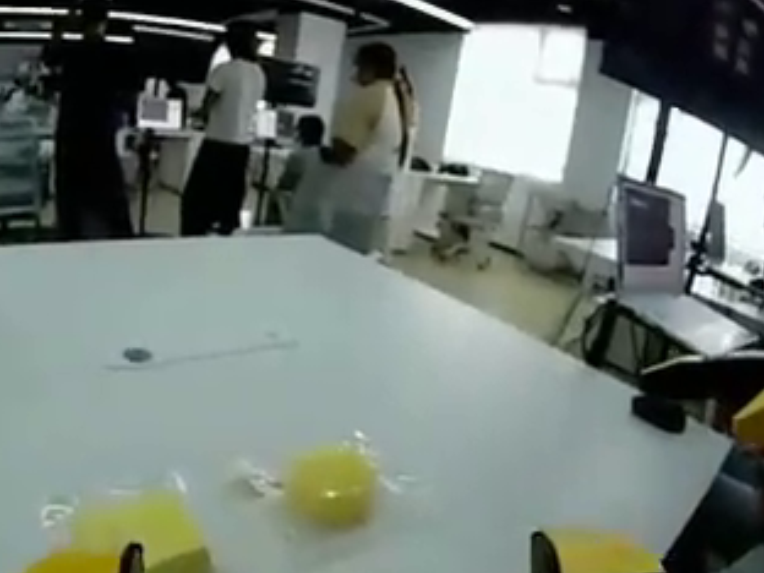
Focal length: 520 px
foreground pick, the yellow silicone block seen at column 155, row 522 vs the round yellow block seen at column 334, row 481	The yellow silicone block
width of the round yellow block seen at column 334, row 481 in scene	7.9cm
